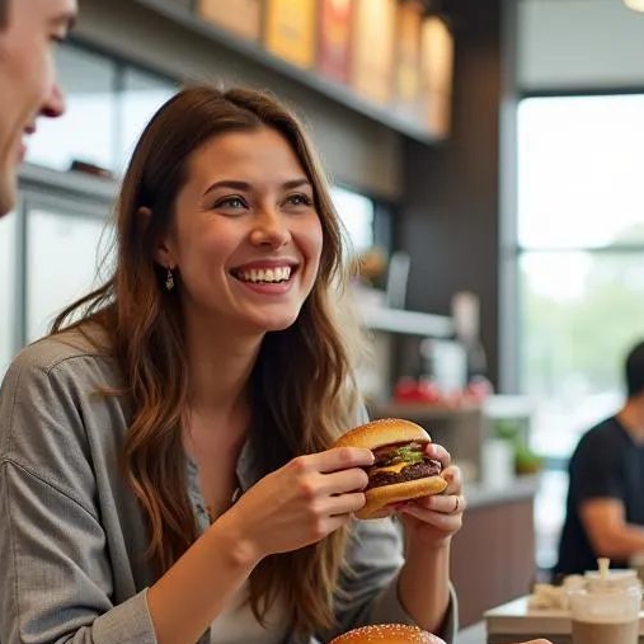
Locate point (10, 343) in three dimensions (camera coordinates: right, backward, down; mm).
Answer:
(-1036, -5317, 75)

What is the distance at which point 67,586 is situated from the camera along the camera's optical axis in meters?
2.01

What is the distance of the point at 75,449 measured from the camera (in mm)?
2170

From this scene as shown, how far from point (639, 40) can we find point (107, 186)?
207 inches

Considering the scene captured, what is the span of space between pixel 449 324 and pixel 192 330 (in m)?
6.45

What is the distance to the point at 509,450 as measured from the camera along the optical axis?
8457mm

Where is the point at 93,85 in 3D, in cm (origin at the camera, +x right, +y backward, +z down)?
(-85, -600, -88)

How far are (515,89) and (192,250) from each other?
7062mm

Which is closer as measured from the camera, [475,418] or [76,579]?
[76,579]

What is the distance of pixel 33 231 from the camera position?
18.0 feet

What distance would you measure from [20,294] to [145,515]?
129 inches

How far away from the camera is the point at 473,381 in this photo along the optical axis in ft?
29.5

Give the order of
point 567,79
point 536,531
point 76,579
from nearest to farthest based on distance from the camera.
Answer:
1. point 76,579
2. point 536,531
3. point 567,79

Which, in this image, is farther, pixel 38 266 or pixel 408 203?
pixel 408 203

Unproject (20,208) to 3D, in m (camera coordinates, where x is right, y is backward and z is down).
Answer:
(-1.02, -5.44, -0.38)

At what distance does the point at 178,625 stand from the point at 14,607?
0.21m

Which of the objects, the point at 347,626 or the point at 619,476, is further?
the point at 619,476

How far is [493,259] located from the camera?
9035 mm

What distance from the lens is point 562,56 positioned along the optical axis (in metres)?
10.2

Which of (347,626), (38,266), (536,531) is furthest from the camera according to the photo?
(536,531)

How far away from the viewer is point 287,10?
6743 mm

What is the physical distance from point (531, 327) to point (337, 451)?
28.1 feet

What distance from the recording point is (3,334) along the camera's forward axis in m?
5.27
